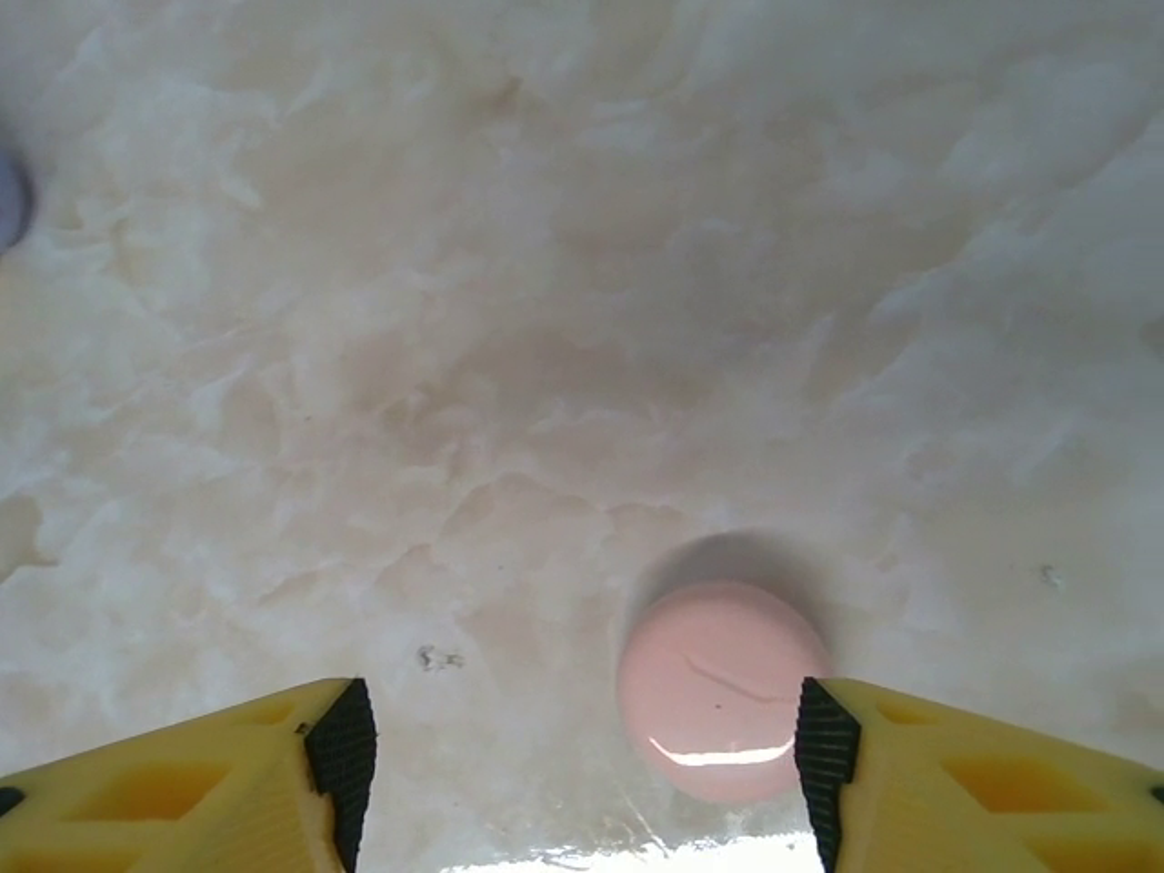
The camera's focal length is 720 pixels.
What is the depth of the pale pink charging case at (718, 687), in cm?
16.1
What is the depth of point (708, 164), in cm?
17.7
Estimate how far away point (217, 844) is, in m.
0.058
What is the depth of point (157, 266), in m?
0.223
